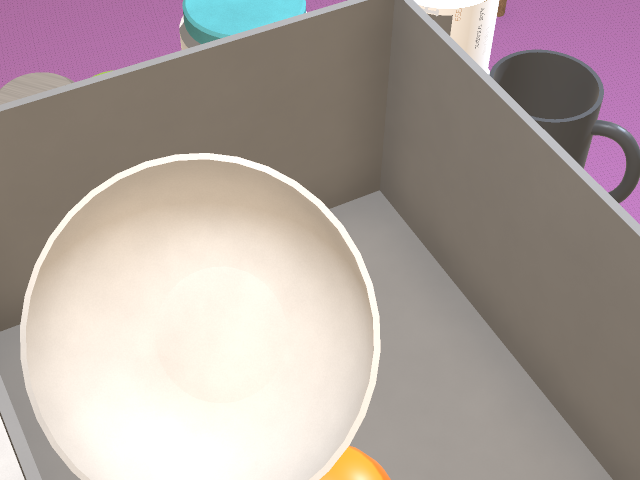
(1) What's the depth of the bowl at (200, 327) in this frame?
Solution: 52.8 cm
(2) does the camera sit more than 30 cm from the spot at pixel (199, 461)
Answer yes or no.
Solution: Yes
(3) Depth ordering question: the spot at pixel (470, 296) in front of the spot at pixel (322, 225) relative to the camera? Answer yes or no.
Solution: No
(4) Estimate depth: the spot at pixel (126, 412).
Solution: 52.3 cm
(5) closer to camera: the spot at pixel (226, 32) or the spot at pixel (190, 398)?
Solution: The spot at pixel (190, 398)
